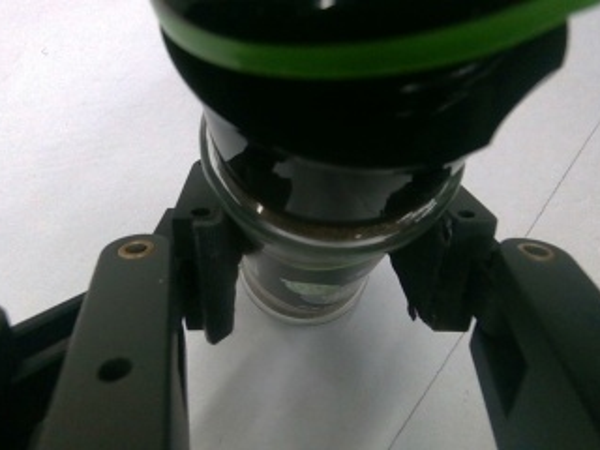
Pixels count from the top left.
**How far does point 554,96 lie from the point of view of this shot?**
16.8 cm.

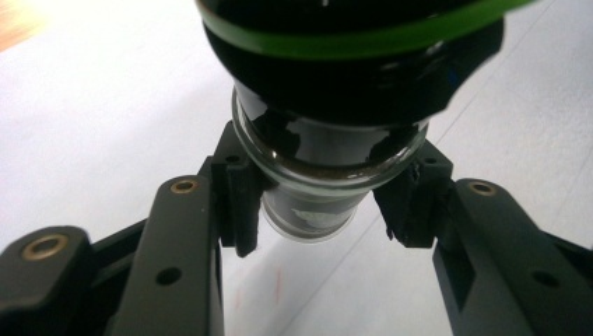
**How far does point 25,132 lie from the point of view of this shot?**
20.6 cm.

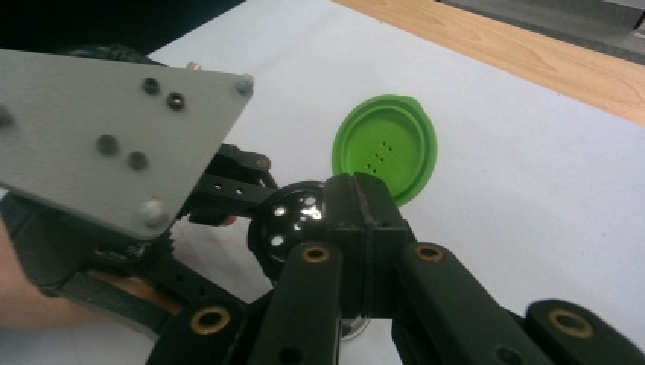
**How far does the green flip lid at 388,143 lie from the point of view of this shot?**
12.1 cm.

